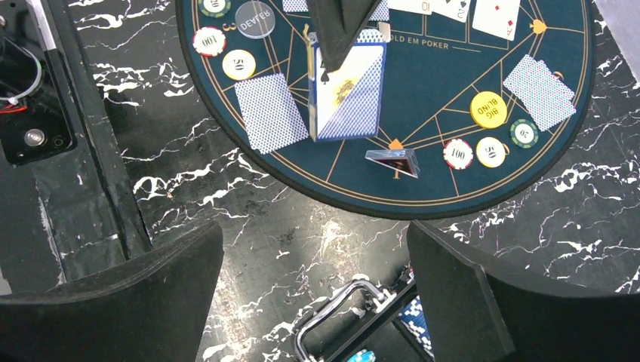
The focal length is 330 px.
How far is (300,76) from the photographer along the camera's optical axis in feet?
1.356

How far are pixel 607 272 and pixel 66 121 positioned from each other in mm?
699

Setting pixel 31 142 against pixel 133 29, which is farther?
pixel 133 29

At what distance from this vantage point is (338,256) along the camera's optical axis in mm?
389

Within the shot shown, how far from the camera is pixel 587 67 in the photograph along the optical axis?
1.519 feet

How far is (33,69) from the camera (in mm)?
365

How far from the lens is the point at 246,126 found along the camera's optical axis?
394 mm

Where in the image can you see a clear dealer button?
(253, 18)

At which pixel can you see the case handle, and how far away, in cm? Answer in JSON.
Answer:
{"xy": [327, 308], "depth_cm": 37.1}

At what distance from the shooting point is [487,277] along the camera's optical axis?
3.17 inches

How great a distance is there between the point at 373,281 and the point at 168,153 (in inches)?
11.29

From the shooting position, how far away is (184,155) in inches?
15.22

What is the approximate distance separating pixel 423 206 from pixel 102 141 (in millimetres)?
392

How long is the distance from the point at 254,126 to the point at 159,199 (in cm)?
13.9

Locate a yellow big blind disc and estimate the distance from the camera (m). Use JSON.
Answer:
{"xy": [488, 109], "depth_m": 0.432}

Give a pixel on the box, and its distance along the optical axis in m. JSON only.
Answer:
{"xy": [348, 90], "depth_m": 0.305}

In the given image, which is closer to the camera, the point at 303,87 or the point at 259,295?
the point at 259,295

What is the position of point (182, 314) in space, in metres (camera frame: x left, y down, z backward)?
(0.044, 0.041, -0.103)

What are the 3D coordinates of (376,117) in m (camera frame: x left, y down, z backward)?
(-0.055, -0.066, -0.320)

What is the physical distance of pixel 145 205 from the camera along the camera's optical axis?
0.373m

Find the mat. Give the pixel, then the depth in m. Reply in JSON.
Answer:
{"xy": [423, 189], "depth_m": 0.408}
